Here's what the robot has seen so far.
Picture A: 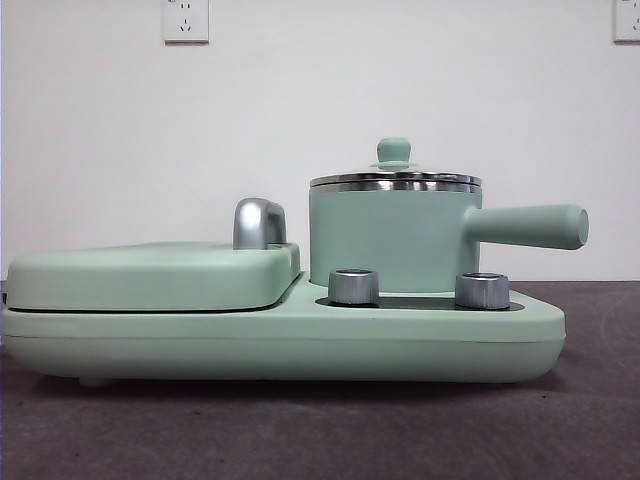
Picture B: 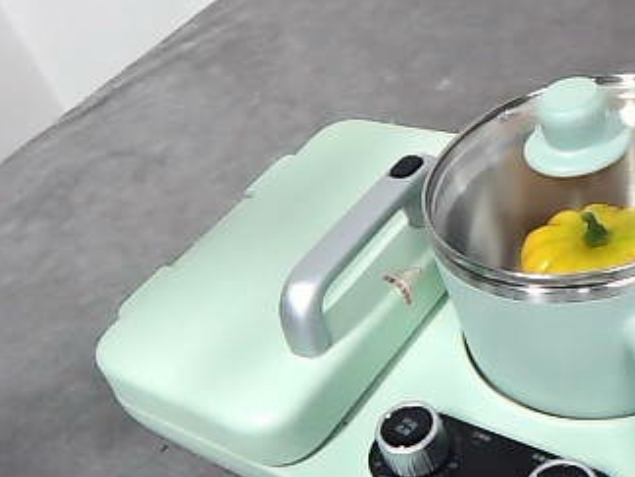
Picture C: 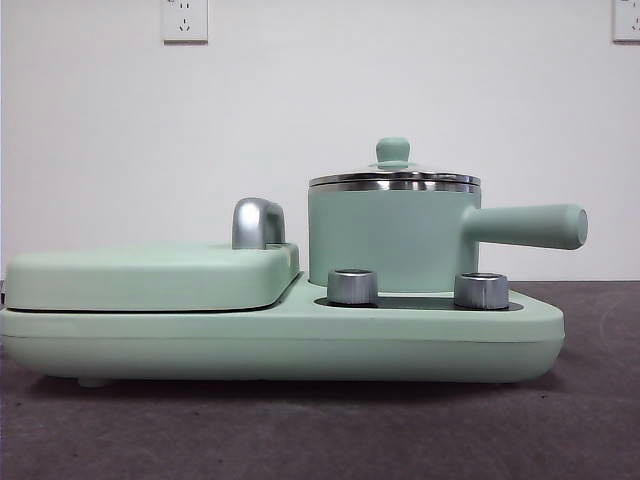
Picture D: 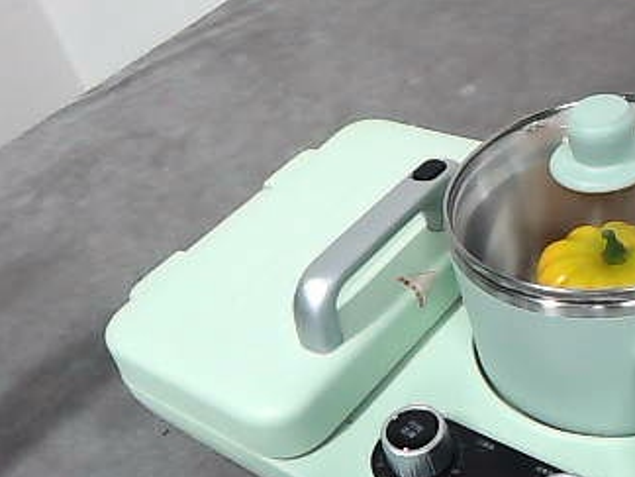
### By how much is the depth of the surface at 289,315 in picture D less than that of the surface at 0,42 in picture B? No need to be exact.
118 centimeters

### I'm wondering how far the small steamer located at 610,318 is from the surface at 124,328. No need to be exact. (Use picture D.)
29 centimeters

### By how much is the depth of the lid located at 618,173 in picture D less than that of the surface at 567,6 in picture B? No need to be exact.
47 centimeters

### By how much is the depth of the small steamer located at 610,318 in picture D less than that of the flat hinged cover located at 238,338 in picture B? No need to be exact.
13 centimeters

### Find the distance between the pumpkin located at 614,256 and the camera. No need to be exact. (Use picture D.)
41 centimeters

